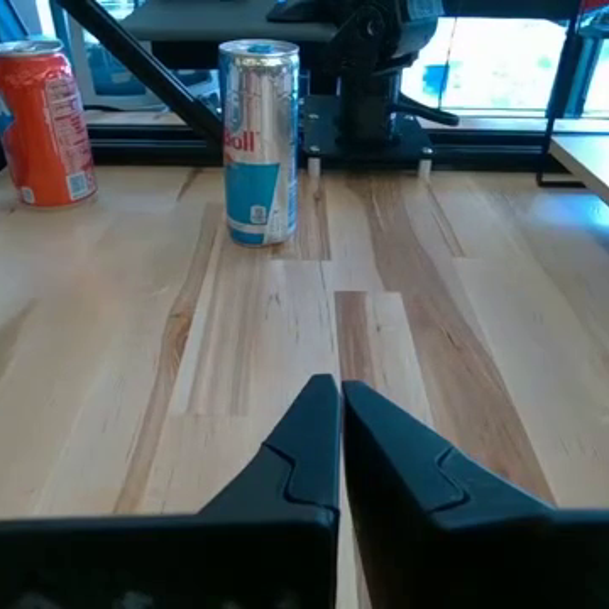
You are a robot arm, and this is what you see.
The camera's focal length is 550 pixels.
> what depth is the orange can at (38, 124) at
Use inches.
Its depth is about 16.2 inches.
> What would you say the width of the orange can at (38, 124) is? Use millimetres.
My estimate is 62 millimetres.
